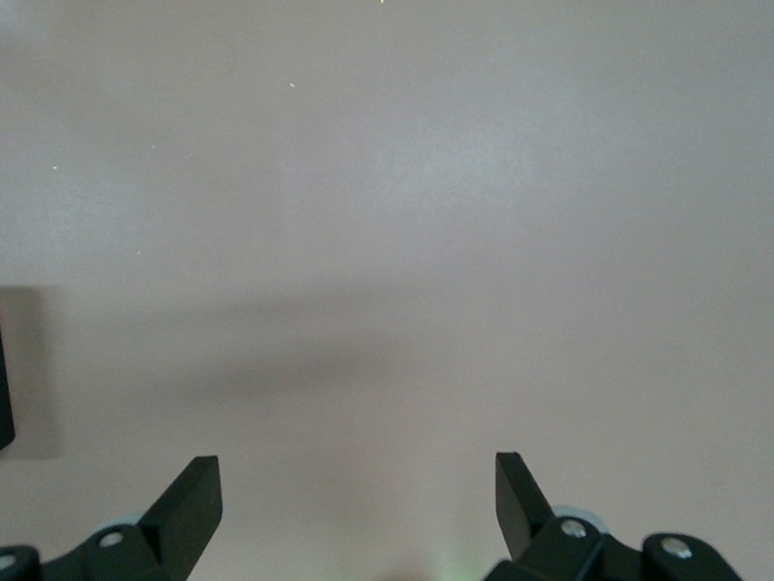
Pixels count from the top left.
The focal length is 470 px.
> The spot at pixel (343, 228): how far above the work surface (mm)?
0 mm
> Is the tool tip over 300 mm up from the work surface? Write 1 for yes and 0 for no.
1
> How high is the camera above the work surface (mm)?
623 mm
